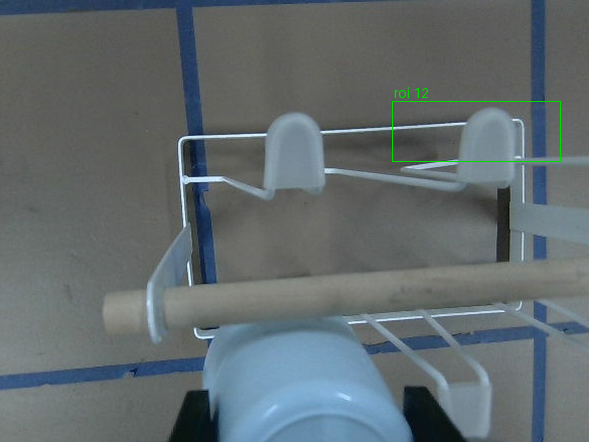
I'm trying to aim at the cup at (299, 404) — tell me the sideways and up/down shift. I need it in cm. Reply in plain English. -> 0.4 centimetres left and 1.4 centimetres up to line up with the cup at (299, 404).
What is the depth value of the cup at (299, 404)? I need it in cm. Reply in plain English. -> 13.3 centimetres from the camera.
